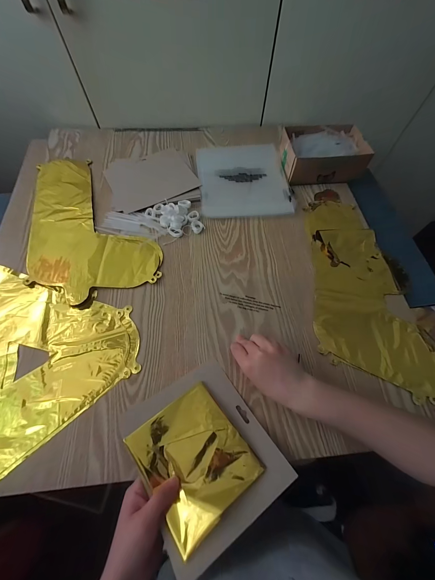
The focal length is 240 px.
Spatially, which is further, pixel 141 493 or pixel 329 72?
pixel 329 72

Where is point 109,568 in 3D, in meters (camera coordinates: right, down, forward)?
(-0.115, 0.297, 0.255)

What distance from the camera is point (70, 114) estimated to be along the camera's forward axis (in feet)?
4.516

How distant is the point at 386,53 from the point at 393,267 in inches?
26.16

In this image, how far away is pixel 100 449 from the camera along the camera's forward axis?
33.8cm

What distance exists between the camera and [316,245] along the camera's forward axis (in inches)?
20.04

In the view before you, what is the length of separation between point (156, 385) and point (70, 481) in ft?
0.514

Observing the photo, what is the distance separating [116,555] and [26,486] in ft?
0.537

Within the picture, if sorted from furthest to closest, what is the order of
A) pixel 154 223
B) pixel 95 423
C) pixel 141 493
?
pixel 154 223, pixel 95 423, pixel 141 493

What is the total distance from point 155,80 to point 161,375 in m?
0.716

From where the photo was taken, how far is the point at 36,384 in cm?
37.6

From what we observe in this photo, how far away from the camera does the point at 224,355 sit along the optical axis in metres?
0.401

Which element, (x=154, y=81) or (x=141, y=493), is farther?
(x=154, y=81)

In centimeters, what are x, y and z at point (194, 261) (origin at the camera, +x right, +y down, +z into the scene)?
(-4.7, -5.8, 48.5)

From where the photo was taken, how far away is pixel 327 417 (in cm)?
30.2

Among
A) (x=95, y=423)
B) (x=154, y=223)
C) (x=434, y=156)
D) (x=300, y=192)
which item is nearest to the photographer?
(x=95, y=423)

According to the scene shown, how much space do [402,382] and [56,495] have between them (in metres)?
0.854

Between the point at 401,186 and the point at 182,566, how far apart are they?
60.16 inches

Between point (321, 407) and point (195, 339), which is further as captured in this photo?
point (195, 339)

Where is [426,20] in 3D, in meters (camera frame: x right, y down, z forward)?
(0.528, -0.681, 0.603)

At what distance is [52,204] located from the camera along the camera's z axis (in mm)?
540

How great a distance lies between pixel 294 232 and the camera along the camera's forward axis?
526 mm

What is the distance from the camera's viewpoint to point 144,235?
20.29 inches
